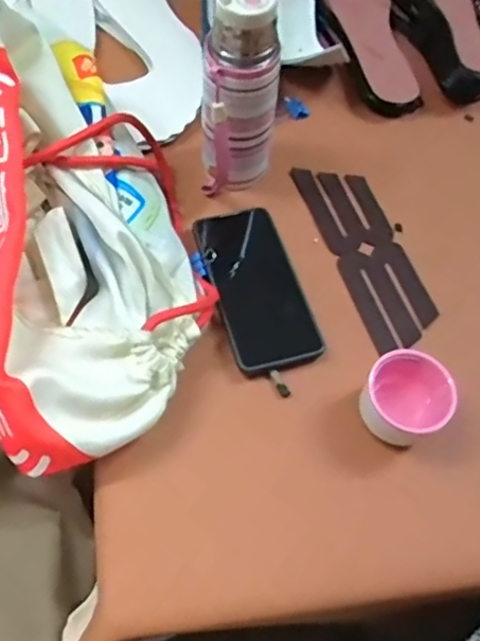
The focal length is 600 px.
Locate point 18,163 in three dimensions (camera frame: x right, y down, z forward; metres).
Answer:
(-0.172, -0.122, 0.454)

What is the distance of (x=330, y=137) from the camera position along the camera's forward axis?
2.152 feet

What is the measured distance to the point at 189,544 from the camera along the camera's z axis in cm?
47.5

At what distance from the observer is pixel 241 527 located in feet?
1.57

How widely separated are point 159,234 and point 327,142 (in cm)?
24.8

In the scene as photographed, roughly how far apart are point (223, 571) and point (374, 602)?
113 millimetres

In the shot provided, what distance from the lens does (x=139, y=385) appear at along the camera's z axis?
456 mm

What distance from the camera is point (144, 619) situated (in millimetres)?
461

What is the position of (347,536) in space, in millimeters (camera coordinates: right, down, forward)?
(80, 162, 476)

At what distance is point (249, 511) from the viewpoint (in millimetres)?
482

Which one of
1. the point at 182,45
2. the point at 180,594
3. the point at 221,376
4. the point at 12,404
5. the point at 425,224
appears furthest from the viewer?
the point at 182,45

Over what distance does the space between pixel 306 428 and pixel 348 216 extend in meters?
0.22

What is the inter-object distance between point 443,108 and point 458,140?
0.185 feet

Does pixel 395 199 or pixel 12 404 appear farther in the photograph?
pixel 395 199

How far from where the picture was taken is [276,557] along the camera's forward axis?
0.48 meters

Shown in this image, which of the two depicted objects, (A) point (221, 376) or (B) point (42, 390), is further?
(A) point (221, 376)

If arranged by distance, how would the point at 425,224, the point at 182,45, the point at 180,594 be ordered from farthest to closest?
the point at 182,45, the point at 425,224, the point at 180,594

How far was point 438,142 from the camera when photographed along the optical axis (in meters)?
0.63

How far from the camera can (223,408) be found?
50.6 cm

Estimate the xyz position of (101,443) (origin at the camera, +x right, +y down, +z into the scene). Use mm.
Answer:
(-101, 88, 442)

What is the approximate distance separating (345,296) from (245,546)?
227mm

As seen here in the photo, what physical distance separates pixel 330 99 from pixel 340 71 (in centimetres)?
3.6

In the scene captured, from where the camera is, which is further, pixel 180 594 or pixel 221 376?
pixel 221 376
